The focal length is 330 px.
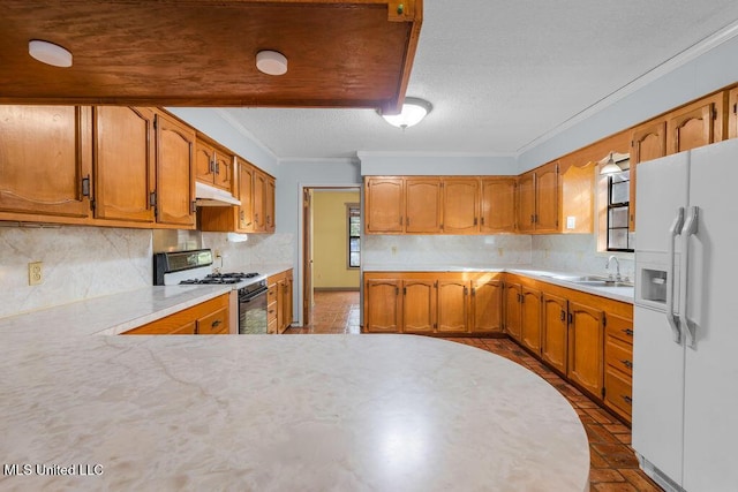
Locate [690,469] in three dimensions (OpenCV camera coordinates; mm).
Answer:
(1409, 981, 1468)

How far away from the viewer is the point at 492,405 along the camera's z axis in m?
0.65

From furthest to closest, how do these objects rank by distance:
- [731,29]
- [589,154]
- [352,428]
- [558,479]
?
[589,154] → [731,29] → [352,428] → [558,479]

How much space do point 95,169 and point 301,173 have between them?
310 centimetres

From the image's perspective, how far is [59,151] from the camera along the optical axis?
1460 mm

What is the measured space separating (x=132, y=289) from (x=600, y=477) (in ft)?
9.92

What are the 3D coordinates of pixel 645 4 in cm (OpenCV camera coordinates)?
(133, -117, 161)

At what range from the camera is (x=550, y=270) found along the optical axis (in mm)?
3941

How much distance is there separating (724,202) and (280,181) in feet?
14.1

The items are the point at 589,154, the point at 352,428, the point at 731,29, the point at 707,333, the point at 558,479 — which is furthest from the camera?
the point at 589,154

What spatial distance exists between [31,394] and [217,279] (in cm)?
224

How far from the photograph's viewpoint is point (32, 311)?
161 centimetres

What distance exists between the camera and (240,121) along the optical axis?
3.19 meters

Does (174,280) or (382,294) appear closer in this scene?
(174,280)

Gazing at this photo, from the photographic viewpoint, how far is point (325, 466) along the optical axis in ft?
1.51

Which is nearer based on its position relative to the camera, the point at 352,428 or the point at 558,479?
the point at 558,479

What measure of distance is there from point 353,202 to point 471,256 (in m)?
3.85

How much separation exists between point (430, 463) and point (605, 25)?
7.50 ft

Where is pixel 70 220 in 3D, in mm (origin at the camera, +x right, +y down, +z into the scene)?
(-1350, -115, 1516)

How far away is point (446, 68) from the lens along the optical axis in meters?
2.20

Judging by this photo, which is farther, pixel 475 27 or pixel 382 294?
pixel 382 294

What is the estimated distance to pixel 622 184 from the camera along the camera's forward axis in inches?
127

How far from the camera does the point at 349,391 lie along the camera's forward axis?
705 millimetres
